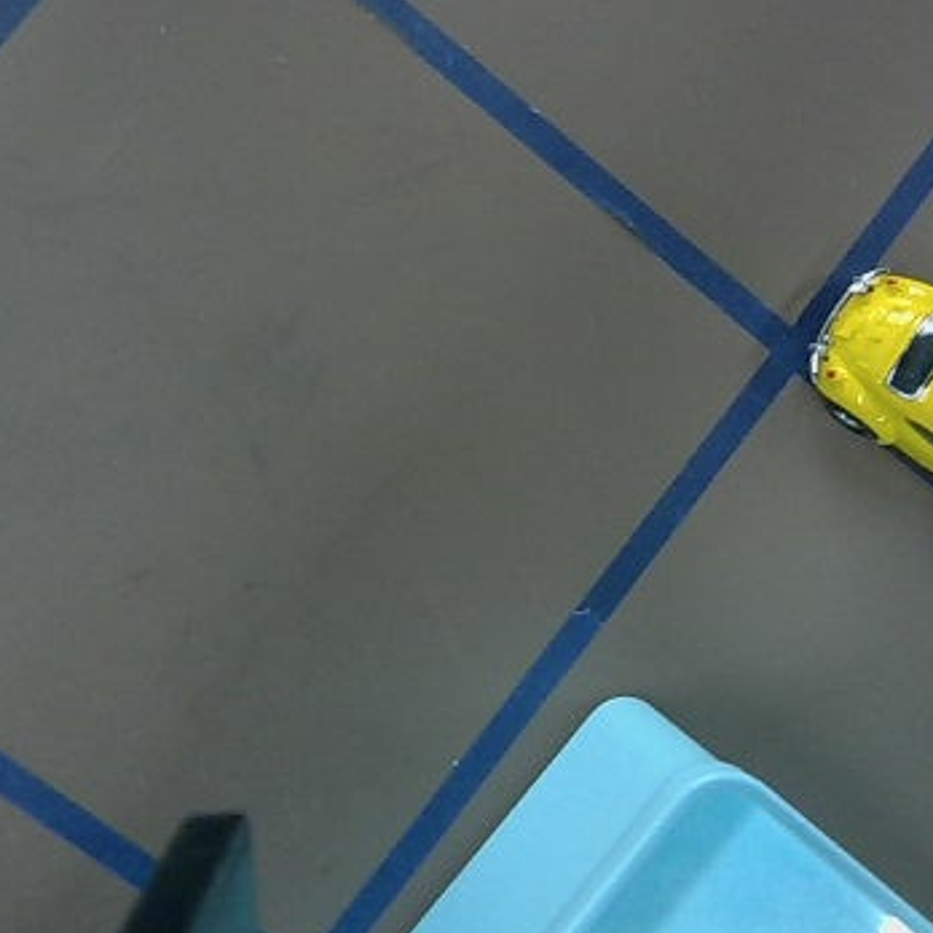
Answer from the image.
Question: Tell me the distance from the viewpoint to the car at (x=910, y=371).
(a) 0.167 m
(b) 0.357 m
Answer: b

Question: Report the horizontal and vertical correction that brings the gripper in line with the car at (x=910, y=371).
(a) right: 0.096 m and down: 0.040 m
(b) right: 0.096 m and up: 0.040 m
(c) left: 0.096 m and up: 0.040 m
(d) left: 0.096 m and down: 0.040 m
Answer: b

